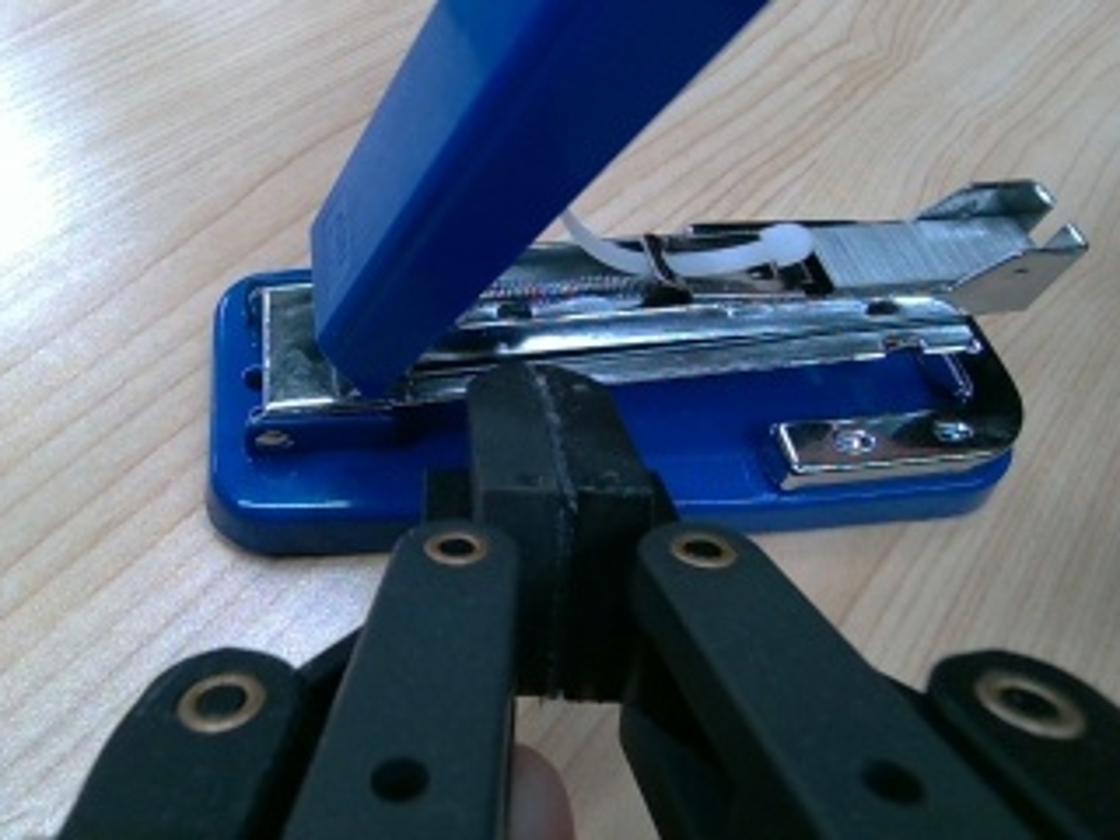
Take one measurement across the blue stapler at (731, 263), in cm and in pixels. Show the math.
True size ~ 13.2 cm
Opposite edges: (242, 282), (1084, 251)
Apparent size = sqrt((1084 - 242)**2 + (282 - 251)**2) = 843 px
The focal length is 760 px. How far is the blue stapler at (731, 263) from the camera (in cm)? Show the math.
Depth = focal length * true size / apparent size = 760 * 13.2 / 843 = 11.9 cm
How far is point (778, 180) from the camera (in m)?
0.178
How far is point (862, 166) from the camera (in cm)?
18.4
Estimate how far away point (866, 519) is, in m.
0.126
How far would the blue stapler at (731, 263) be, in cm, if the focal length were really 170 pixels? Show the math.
Depth = focal length * true size / apparent size = 170 * 13.2 / 843 = 2.7 cm
